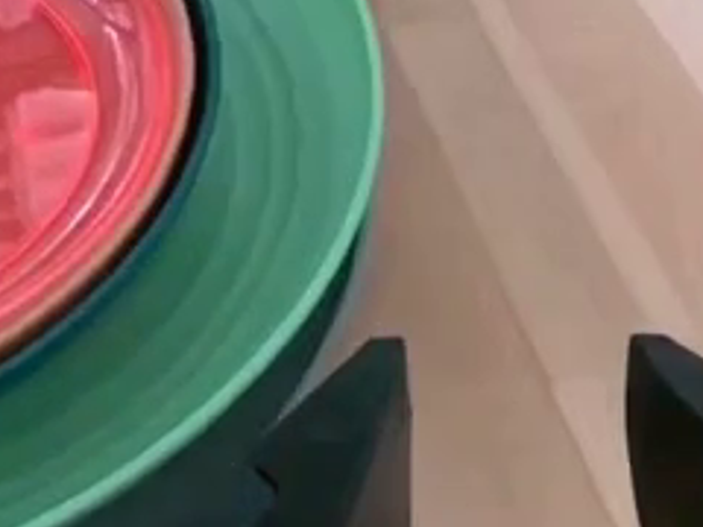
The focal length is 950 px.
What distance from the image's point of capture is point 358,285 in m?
0.236

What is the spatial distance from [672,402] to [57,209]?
0.513ft

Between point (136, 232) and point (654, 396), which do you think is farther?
point (136, 232)

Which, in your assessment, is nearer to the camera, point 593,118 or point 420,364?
point 420,364

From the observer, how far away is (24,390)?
7.59 inches

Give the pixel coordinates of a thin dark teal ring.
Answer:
[188,162]

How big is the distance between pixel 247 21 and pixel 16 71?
5.9 centimetres

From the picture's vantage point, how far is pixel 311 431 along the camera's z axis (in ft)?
0.262

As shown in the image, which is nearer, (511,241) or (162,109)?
(162,109)

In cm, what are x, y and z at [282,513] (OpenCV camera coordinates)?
(-0.5, 1.7, 6.7)

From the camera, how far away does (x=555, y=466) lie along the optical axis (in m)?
0.213

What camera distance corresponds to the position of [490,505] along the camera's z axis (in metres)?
0.206

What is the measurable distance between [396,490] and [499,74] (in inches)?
8.52

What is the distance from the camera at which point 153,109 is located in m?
0.212

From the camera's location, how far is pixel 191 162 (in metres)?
0.200

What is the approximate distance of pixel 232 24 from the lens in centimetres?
25.3

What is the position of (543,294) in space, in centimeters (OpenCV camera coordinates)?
(4.9, 0.8, 24.1)

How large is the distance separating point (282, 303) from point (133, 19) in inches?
3.19
